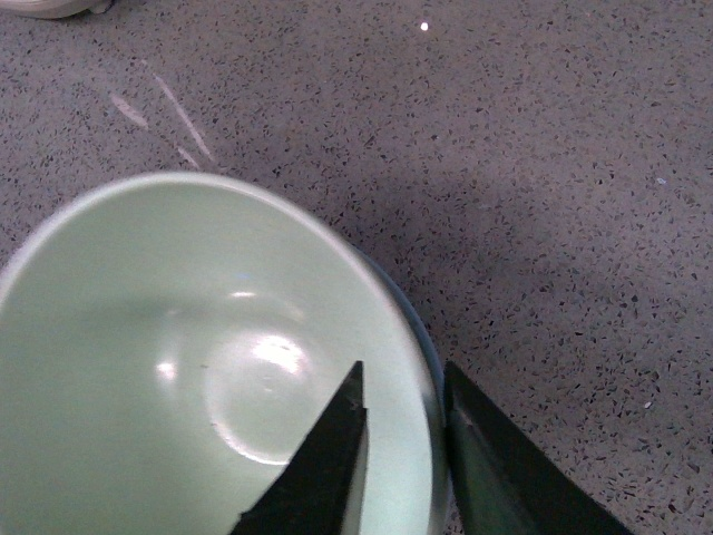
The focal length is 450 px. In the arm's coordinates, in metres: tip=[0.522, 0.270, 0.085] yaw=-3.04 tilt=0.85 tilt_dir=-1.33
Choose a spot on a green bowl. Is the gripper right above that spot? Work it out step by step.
Green bowl: pixel (186, 318)
Where the gripper would land: (391, 372)
Offset right in the image: about -0.074 m
Offset up in the image: about 0.023 m
Image right, in the arm's axes = (cos(yaw), sin(yaw)) = (cos(-3.04), sin(-3.04)) = (-0.995, -0.101)
Image up, in the arm's axes = (-sin(yaw), cos(yaw)) = (0.101, -0.995)
Move = offset right * image right + offset up * image up = -0.074 * (-0.995, -0.101) + 0.023 * (0.101, -0.995) = (0.076, -0.015) m
New position = tip + move = (0.522, 0.270) + (0.076, -0.015) = (0.598, 0.255) m
Distance to move = sqrt(0.076^2 + (-0.015)^2) = 0.077 m
Lined up (within 0.02 m)? 0.077 >= 0.02, so no
